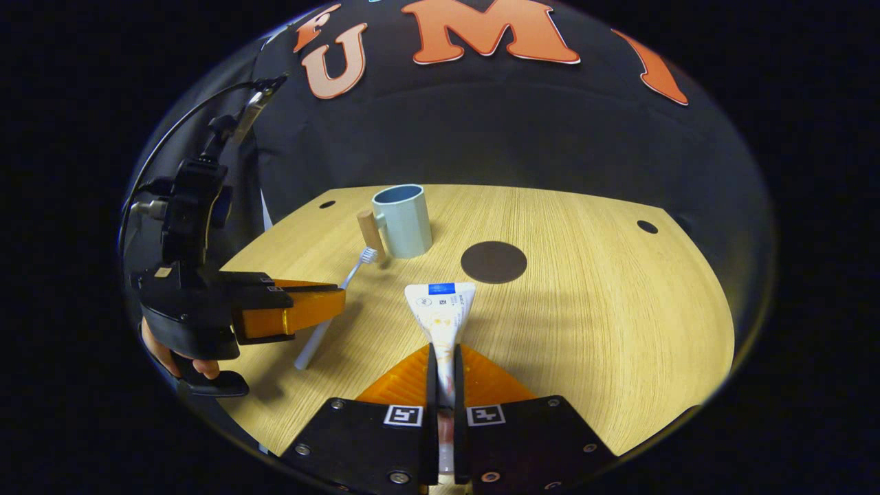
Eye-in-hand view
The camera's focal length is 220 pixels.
### Teleop here, how wide is the cup located at column 403, row 221 so I can set the jaws? Reply in plain English.
About 101 mm, judging by the image.

### Along the viewing direction, how far away is the white toothpaste tube located at column 440, row 310? Reply in plain English.
Somewhere near 149 mm.

